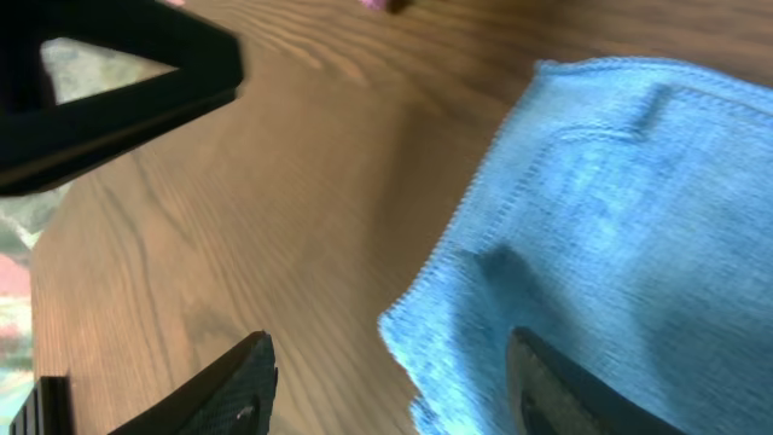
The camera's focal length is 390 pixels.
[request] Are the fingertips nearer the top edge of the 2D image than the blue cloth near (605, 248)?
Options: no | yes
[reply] no
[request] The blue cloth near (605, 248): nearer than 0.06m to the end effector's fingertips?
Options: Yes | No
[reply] No
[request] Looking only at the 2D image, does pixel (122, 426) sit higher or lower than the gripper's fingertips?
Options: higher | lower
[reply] lower
